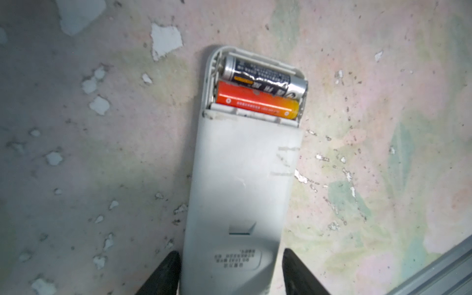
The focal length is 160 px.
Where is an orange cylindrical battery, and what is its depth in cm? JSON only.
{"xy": [238, 96], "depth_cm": 7.6}
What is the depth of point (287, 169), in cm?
8.4
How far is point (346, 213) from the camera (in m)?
0.122
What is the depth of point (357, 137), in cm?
11.3
